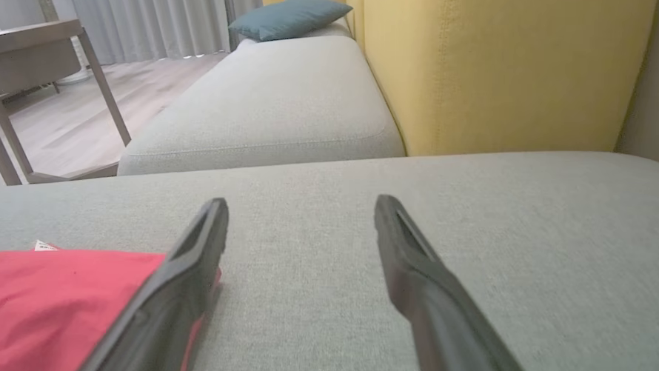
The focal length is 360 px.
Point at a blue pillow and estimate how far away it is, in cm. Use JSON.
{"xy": [293, 17], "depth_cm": 166.8}
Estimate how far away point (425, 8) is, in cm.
54.4
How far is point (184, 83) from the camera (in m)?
2.714
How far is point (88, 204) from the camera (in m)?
0.452
